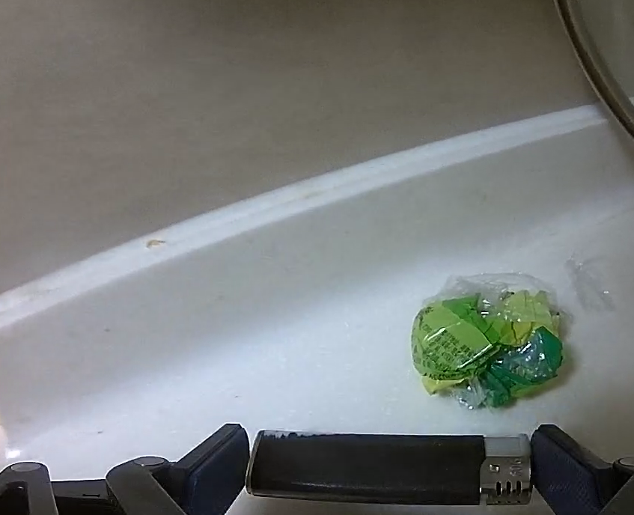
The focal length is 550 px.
Q: The crumpled green wrapper located at column 486, row 347 farther than the black lighter located at column 377, row 467 by?
Options: 2.7 cm | 4.0 cm
A: 4.0 cm
Q: Range to the spot at column 474, row 90?
Options: 10.8 cm | 23.5 cm | 51.4 cm
A: 23.5 cm
Q: in the picture how much farther away the spot at column 395, row 196 is than the spot at column 399, row 453
Options: 9.7 cm | 18.1 cm
A: 9.7 cm
Q: What is the true 3D distance from the spot at column 35, row 272 to the crumpled green wrapper located at column 486, row 347?
Options: 16.4 cm | 26.3 cm
A: 16.4 cm
Q: Which is farther out, the spot at column 386, row 214 or the spot at column 35, row 272?
Options: the spot at column 35, row 272 | the spot at column 386, row 214
A: the spot at column 386, row 214
Q: How far away from the viewer does the spot at column 361, row 19 sit?
Options: 95.1 cm | 9.2 cm | 20.1 cm | 43.7 cm
A: 20.1 cm
